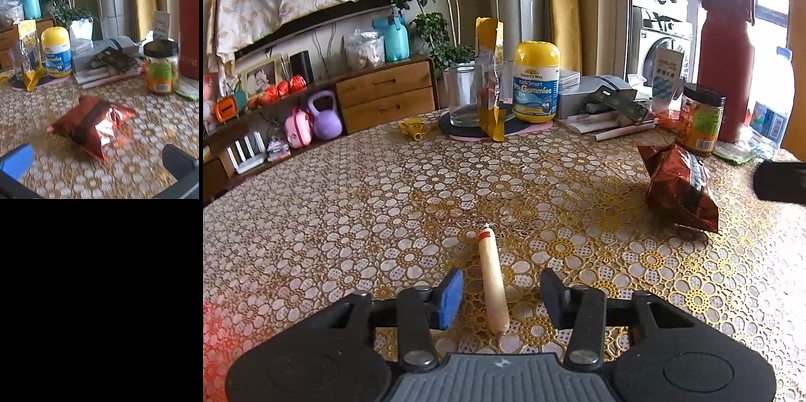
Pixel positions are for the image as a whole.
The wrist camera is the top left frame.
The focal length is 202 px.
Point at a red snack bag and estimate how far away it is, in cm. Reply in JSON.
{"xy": [94, 125], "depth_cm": 23.3}
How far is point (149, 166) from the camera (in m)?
0.219
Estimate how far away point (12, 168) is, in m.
0.094
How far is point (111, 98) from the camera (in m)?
0.353
